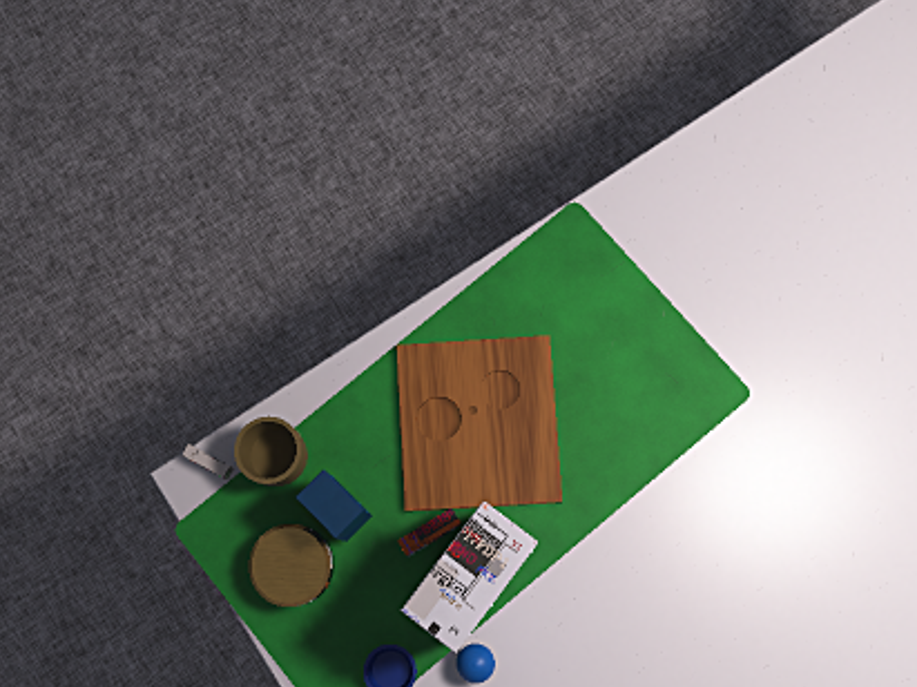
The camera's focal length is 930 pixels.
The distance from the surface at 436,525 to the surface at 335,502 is 11.1 centimetres.
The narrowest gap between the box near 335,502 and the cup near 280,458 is 2.8 centimetres.
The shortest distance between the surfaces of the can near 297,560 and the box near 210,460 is 7.6 centimetres.
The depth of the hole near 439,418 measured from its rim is 0.7 centimetres.
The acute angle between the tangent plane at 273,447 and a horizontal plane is 1 degree.
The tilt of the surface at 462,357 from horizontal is 0 degrees.
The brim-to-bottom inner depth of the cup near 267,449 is 4.8 centimetres.
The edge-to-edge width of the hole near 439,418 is 4.8 centimetres.
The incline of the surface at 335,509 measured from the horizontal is 0 degrees.
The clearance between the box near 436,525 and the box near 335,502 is 4.0 centimetres.
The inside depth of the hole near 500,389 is 0.4 centimetres.
